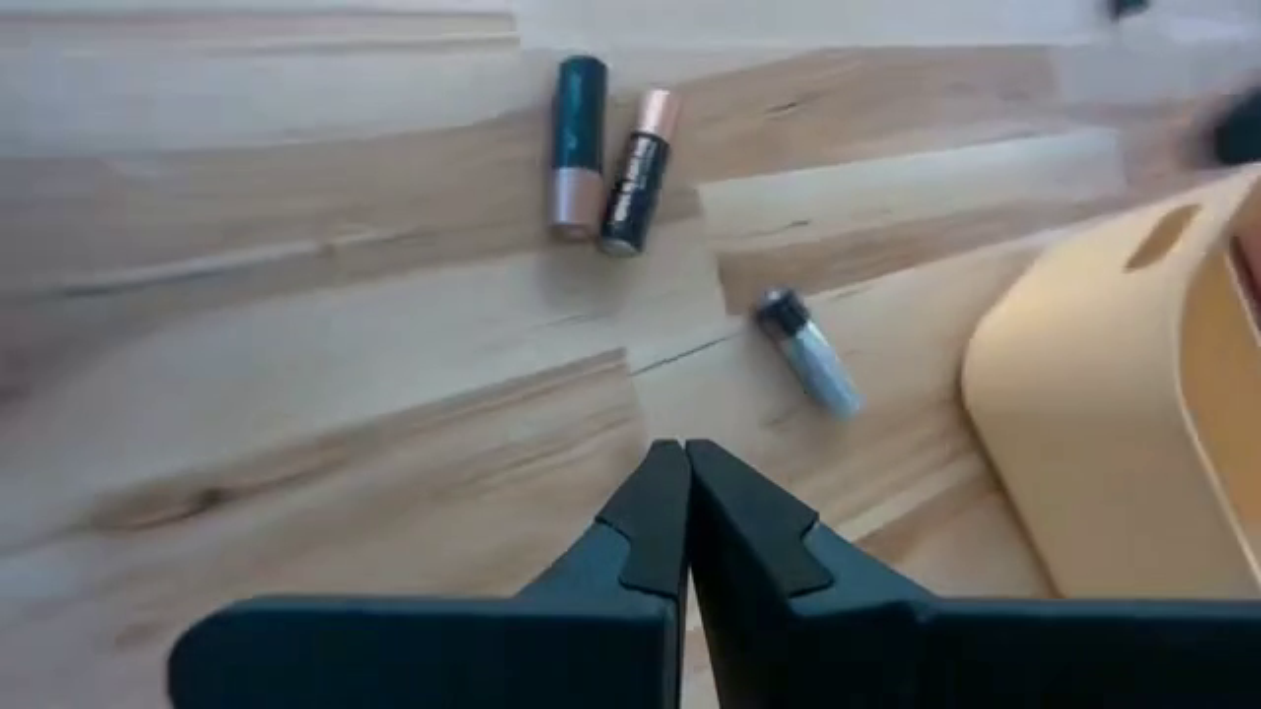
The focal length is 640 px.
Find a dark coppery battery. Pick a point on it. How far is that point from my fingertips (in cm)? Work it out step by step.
Where the fingertips would meet: pixel (694, 471), depth ≈ 11.0 cm
Dark coppery battery: pixel (645, 156), depth ≈ 18.2 cm
Forward = object depth - fingertip depth = 18.2 - 11.0 = 7.2 cm
Right of the fingertips ≈ -0.7 cm
Down from the fingertips ≈ -7.7 cm
Total distance = sqrt(forward^2 + right^2 + down^2) = sqrt(7.2^2 + (-0.7)^2 + (-7.7)^2) = 10.6 cm
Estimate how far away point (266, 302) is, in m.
0.145
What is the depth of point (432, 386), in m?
0.161
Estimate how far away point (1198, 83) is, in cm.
38.1
